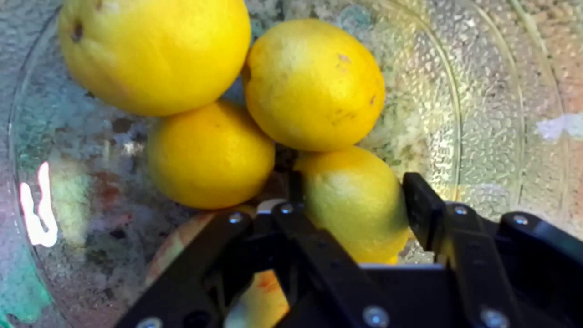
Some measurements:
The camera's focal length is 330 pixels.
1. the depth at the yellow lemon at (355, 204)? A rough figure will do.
150 millimetres.
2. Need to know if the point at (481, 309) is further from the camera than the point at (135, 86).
No.
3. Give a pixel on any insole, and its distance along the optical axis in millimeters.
No insole in this image.
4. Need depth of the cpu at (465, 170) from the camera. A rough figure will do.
No cpu in view.
